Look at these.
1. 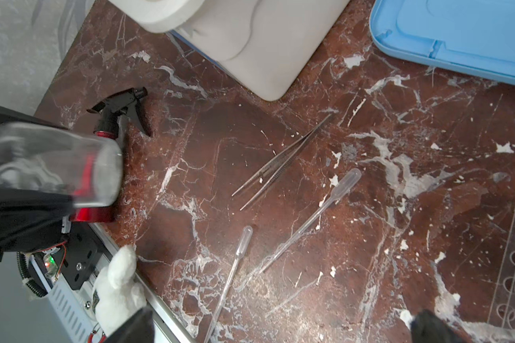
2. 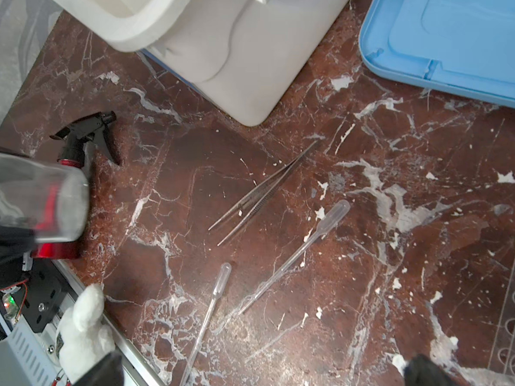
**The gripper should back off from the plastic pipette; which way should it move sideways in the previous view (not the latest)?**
left

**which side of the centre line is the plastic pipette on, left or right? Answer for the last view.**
right

